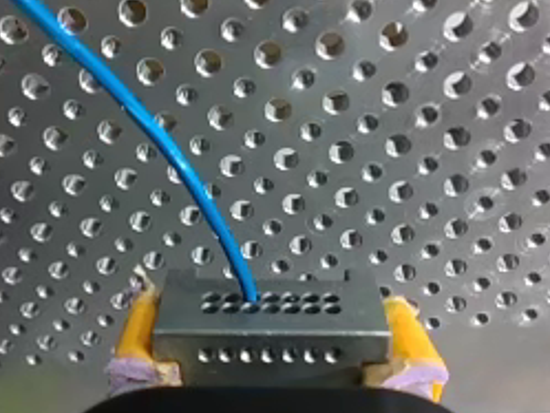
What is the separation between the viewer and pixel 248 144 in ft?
0.780

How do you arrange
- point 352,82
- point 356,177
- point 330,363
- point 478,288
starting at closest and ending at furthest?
point 330,363
point 352,82
point 356,177
point 478,288

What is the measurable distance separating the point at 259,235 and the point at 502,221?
93 millimetres

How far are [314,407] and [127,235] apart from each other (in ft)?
0.610

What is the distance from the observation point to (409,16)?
0.210 meters

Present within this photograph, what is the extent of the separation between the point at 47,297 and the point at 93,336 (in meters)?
0.031

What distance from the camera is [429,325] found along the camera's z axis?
28.9 cm

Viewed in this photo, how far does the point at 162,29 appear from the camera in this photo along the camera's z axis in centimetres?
21.3

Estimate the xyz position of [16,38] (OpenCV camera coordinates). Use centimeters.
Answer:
(-8.4, -5.5, 21.7)

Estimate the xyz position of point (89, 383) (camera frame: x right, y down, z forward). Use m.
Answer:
(-0.088, 0.084, 0.313)

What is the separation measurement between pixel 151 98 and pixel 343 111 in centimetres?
6.6

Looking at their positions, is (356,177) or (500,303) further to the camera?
(500,303)

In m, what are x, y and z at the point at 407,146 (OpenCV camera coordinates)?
(0.047, -0.021, 0.238)

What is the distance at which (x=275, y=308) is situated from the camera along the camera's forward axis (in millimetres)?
132

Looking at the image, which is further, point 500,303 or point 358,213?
point 500,303

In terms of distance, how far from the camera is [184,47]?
0.216m

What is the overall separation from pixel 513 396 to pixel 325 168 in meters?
0.156

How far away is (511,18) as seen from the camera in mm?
211

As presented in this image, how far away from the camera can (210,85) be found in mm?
224

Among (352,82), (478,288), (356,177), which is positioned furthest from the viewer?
(478,288)

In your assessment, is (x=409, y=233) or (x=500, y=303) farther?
(x=500, y=303)

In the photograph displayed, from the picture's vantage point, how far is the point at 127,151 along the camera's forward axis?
23.9 centimetres

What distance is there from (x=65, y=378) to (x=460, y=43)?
22.9 cm
